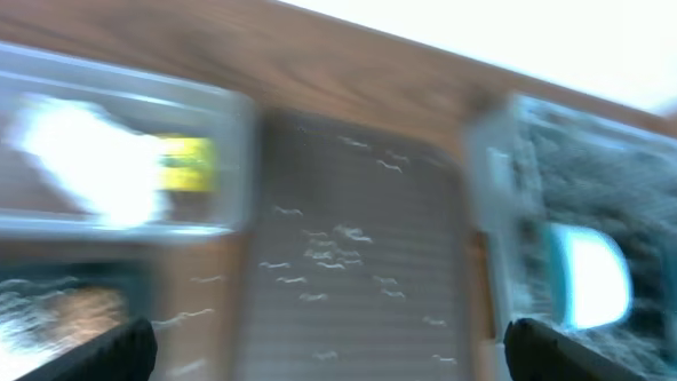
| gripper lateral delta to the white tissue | Left by 21.0 cm. |
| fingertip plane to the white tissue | 24.0 cm. |
